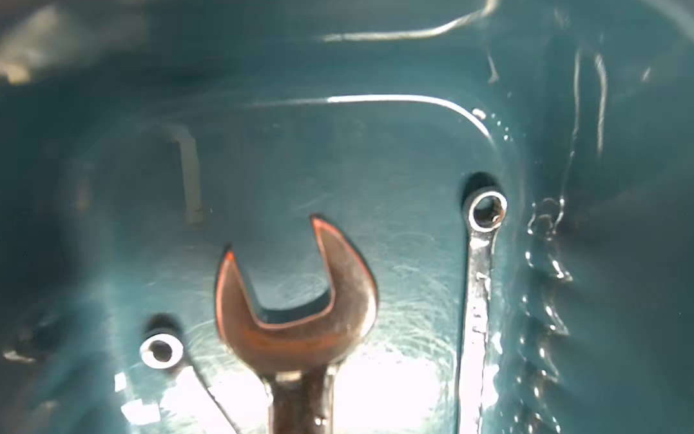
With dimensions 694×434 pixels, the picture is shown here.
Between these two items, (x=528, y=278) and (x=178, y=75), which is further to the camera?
(x=528, y=278)

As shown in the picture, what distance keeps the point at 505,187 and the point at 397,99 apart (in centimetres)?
4.3

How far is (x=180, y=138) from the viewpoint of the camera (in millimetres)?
125

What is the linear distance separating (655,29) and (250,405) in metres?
0.14

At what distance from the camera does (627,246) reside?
0.376ft

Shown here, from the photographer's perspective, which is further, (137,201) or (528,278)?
(528,278)

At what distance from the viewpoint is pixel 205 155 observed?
0.13 meters

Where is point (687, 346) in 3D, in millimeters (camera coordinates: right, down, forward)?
(74, 27, 100)

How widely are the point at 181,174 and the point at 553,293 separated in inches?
4.66

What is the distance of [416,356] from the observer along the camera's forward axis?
15.2 centimetres

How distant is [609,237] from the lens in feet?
0.39

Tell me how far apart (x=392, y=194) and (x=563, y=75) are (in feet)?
0.17

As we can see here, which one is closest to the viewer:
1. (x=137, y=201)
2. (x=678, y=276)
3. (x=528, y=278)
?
(x=678, y=276)

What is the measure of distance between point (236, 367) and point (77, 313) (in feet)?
0.17

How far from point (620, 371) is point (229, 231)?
0.11 m

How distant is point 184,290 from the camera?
132 millimetres

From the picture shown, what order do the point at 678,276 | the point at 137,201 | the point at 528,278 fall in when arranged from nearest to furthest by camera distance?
1. the point at 678,276
2. the point at 137,201
3. the point at 528,278

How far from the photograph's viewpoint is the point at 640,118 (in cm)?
10.1

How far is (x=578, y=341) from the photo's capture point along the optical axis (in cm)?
13.0

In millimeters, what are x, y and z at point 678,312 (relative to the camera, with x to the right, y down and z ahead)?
(72, 20, 102)

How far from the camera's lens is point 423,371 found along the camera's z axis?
15.3 cm

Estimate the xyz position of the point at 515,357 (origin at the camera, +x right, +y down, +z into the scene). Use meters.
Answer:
(0.058, 0.046, 0.153)

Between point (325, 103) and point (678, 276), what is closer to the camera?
point (678, 276)
